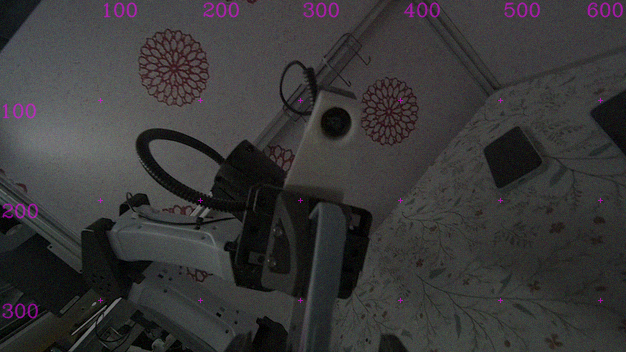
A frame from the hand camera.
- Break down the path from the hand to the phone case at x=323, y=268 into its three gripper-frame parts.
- Right 0.004 meters / up 0.010 meters / forward 0.027 meters
